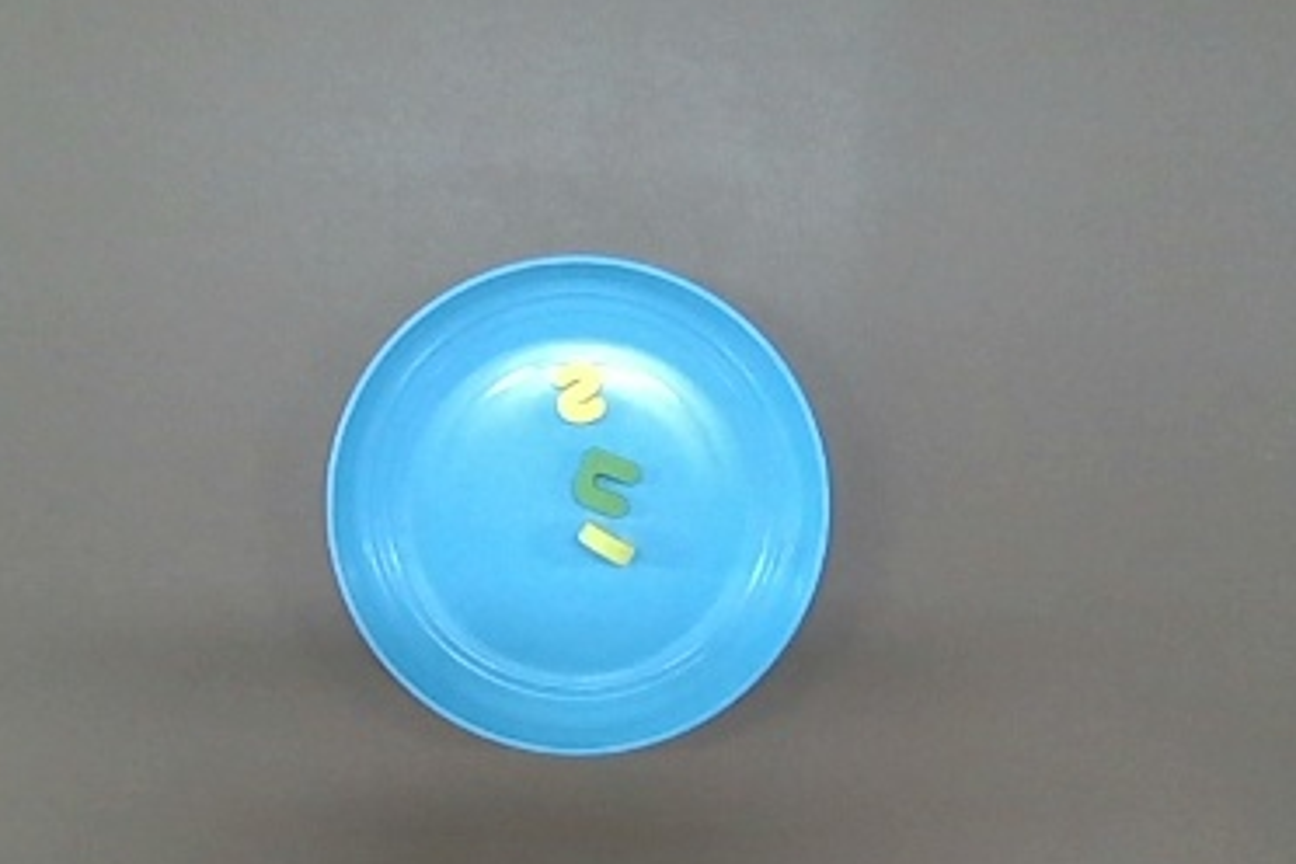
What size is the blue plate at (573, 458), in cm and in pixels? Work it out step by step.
Actual span ≈ 19.6 cm
Edge pixels: (329, 506), (827, 506)
Span in the image = 827 − 329 = 498 px
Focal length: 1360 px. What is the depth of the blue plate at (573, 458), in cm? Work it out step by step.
Depth = focal length × actual span / span in the image = 1360 × 19.6 / 498 = 53.5 cm
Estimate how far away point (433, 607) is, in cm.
54.9
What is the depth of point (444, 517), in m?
0.55
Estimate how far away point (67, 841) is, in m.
0.58
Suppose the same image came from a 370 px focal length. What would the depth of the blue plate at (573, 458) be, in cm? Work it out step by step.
Depth = focal length × actual span / span in the image = 370 × 19.6 / 498 = 14.6 cm
